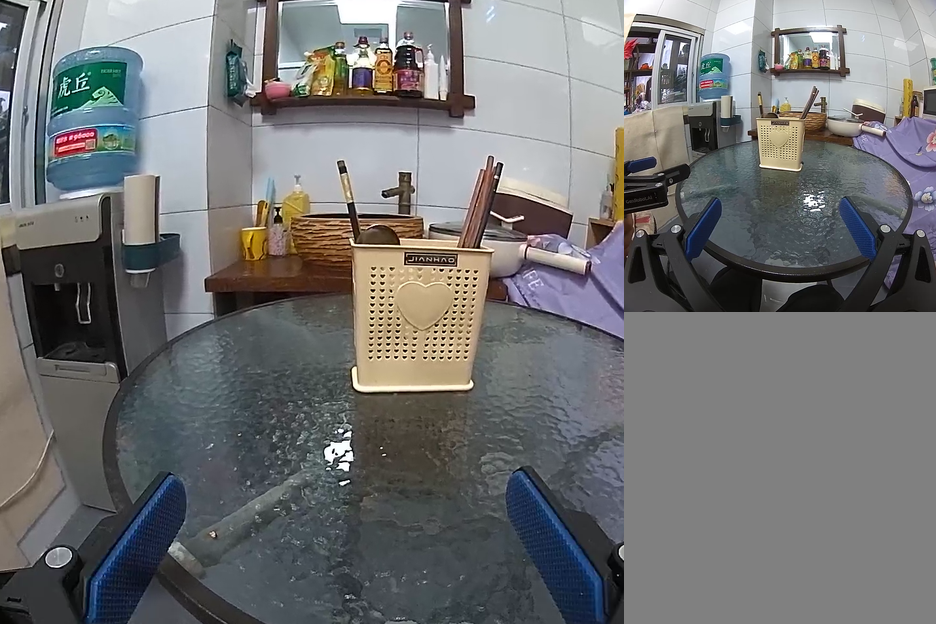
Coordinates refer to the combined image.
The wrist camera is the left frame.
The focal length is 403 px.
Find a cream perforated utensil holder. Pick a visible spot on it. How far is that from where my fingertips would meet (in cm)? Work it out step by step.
Where the fingertips would meet: pixel (346, 461), depth ≈ 13.1 cm
Cream perforated utensil holder: pixel (422, 316), depth ≈ 39.3 cm
Ahead = object depth − fingertip depth = 39.3 − 13.1 = 26.2 cm
Right of the fingertips ≈ 7.4 cm
Down from the fingertips ≈ -7.5 cm
Total distance = √(ahead² + right² + down²) = √(26.2² + 7.4² + (-7.5)²) = 28.2 cm
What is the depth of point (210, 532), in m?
0.242
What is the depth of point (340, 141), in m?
1.261
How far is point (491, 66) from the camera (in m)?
1.103
